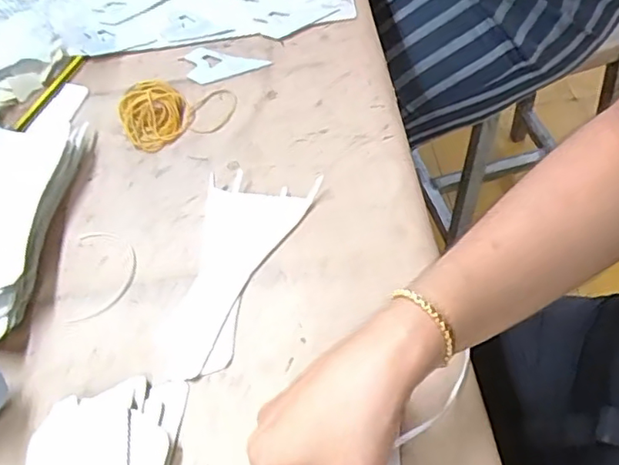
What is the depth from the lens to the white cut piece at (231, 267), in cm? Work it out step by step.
Edges: (240, 169), (171, 380)
Actual size across the view: about 16.2 cm
Apparent size = sqrt((240 - 171)^2 + (380 - 169)^2) = 222 px
Focal length: about 580 px
Depth = focal length * actual size / apparent size = 580 * 16.2 / 222 = 42.3 cm
